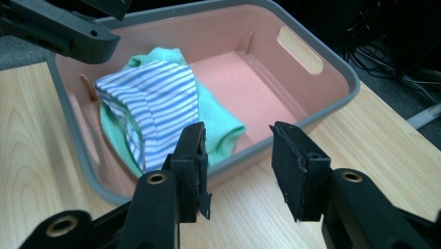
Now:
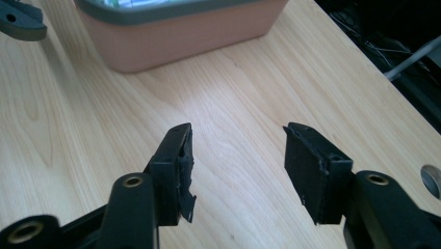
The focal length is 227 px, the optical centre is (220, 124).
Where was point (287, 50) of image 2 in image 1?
[336, 151]
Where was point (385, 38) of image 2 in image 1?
[422, 70]
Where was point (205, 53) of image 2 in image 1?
[240, 172]
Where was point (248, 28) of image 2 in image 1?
hidden
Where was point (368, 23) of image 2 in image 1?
[401, 57]
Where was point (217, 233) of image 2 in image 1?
out of view
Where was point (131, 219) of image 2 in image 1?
on the gripper
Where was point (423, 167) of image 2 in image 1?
out of view
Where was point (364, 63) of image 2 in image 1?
[433, 156]
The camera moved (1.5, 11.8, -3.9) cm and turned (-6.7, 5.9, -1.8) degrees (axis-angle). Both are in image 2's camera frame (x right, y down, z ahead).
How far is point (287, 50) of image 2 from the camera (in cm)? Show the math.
In image 1: (336, 151)
Lens distortion: small
Without the rotation = (336, 151) rotated by (6.7, -5.9, 1.8) degrees = (307, 127)
Parallax in y = 127 − 50 = 77 px
Pixels from centre = 127 − 124 = 3 px
Depth = (focal length × move down − pixels from centre × move ahead) / parallax = (227 × 11.8 − 3 × (-3.9)) / 77 = (2678.6 − (-11.7)) / 77 = 2690.3 / 77 = 34.9 cm
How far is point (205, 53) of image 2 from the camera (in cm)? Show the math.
In image 1: (240, 172)
Lens distortion: small
Without the rotation = (240, 172) rotated by (6.7, -5.9, 1.8) degrees = (215, 145)
Parallax in y = 145 − 53 = 92 px
Pixels from centre = 145 − 124 = 21 px
Depth = (focal length × move down − pixels from centre × move ahead) / parallax = (227 × 11.8 − 21 × (-3.9)) / 92 = (2678.6 − (-81.9)) / 92 = 2760.5 / 92 = 30.0 cm
